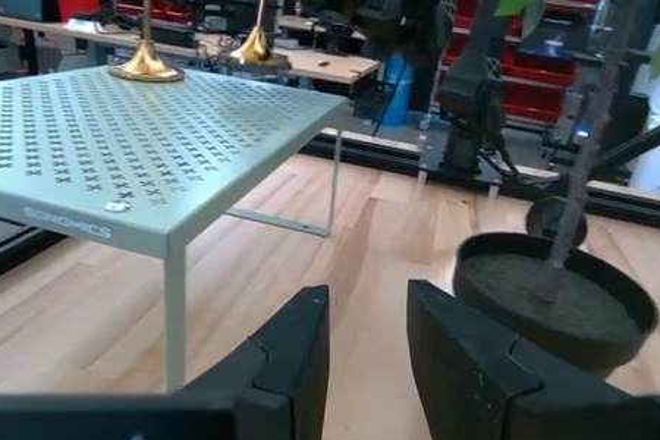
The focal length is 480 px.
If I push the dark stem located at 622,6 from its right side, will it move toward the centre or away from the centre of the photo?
toward the centre
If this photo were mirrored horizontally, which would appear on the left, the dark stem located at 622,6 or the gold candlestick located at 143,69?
the dark stem
